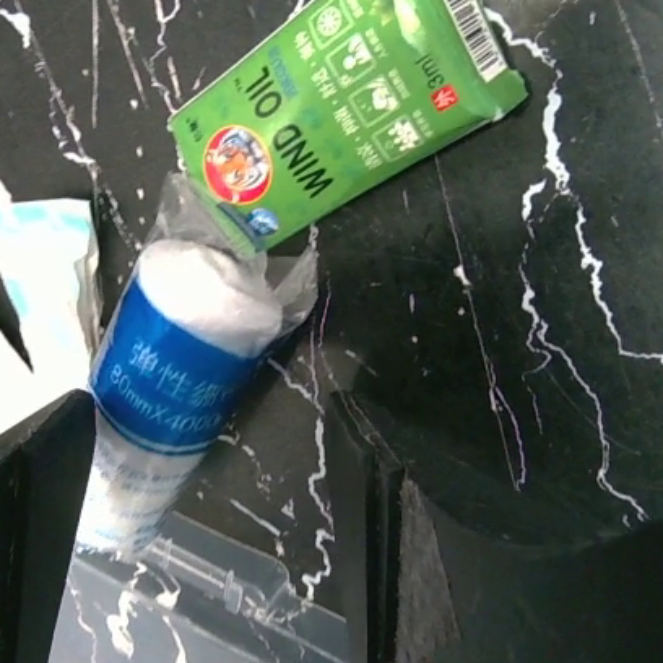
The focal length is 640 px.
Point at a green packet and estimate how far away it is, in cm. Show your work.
Position in the image: (389, 69)
Endpoints: (187, 171), (479, 7)
Apparent size = sqrt((479 - 187)**2 + (171 - 7)**2) = 335 px
Physical size ~ 5.9 cm
Depth = focal length * physical size / apparent size = 640 * 5.9 / 335 = 11.3 cm
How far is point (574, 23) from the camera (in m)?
0.11
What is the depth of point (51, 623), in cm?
11.3
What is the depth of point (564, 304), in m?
0.12
